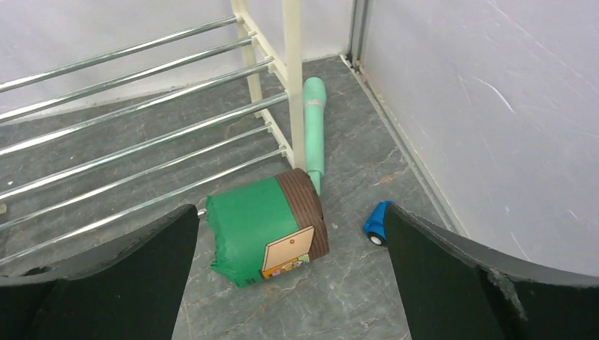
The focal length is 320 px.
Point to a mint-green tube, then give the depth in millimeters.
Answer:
(314, 113), 540 millimeters

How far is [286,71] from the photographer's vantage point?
34.5cm

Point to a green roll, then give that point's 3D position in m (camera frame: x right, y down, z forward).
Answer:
(254, 232), at (-0.049, 0.068, 0.349)

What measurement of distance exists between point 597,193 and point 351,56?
52.6 cm

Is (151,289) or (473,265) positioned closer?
(473,265)

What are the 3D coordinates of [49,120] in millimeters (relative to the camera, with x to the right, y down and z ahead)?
(-478, -94, 602)

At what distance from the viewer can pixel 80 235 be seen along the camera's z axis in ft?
1.515

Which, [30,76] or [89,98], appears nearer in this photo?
[30,76]

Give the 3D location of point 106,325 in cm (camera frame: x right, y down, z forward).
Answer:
(-4.6, 3.7, 7.5)

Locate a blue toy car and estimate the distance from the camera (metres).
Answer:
(376,221), 0.427 metres

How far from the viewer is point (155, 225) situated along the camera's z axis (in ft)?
0.362

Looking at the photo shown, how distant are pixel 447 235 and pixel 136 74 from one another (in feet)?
1.272

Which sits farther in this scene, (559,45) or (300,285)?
(300,285)

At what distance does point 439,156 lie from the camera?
1.662 feet

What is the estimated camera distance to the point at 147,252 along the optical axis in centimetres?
9.6

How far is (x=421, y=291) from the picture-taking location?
10.8 cm

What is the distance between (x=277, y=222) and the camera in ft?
1.159

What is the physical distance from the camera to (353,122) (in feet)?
1.892

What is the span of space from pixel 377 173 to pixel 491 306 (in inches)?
17.64

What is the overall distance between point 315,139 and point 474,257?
0.435 meters
